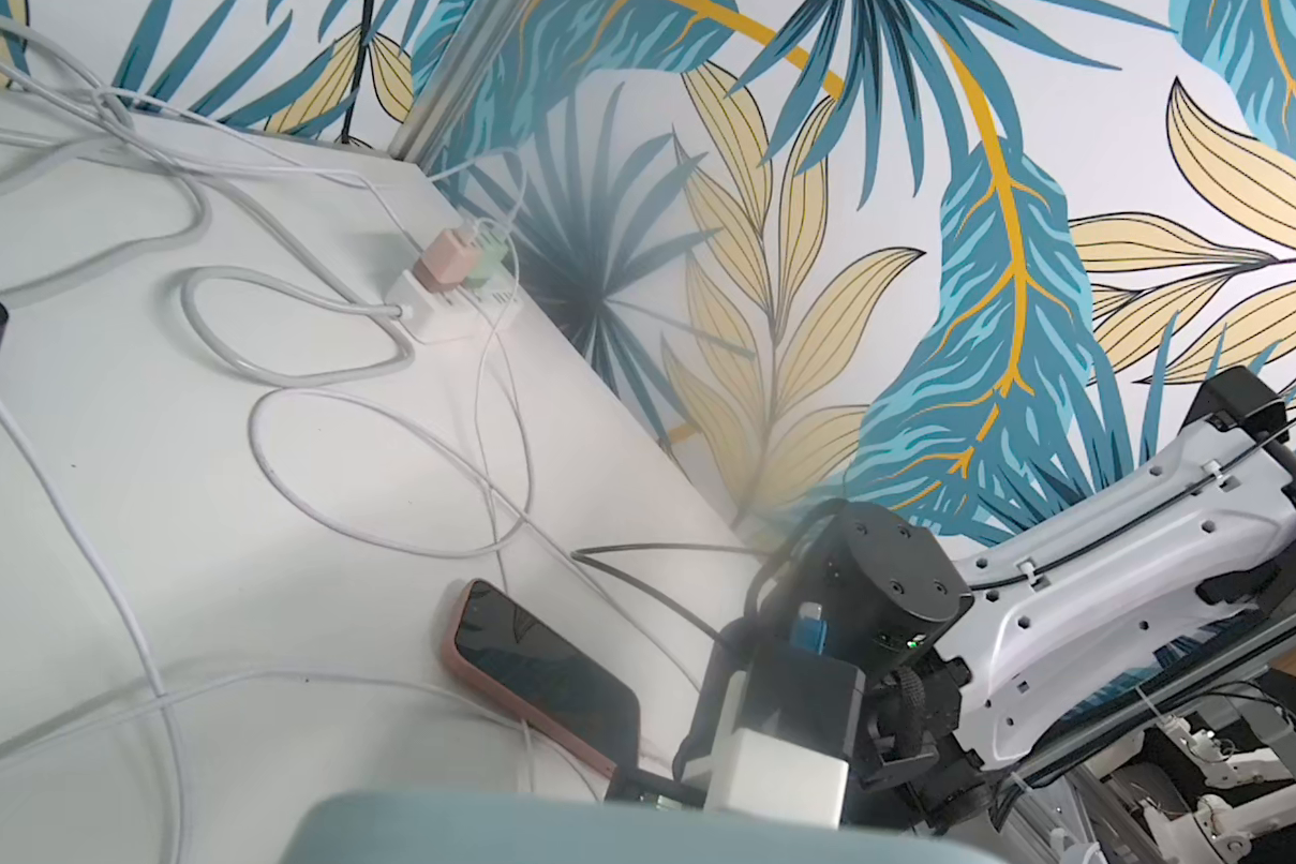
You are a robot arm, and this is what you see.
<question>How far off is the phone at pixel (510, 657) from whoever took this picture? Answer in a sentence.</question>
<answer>The camera depth at the phone at pixel (510, 657) is 45.1 cm.</answer>
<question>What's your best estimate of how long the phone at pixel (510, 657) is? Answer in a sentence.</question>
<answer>At its longest, the phone at pixel (510, 657) measures roughly 15.0 cm.</answer>
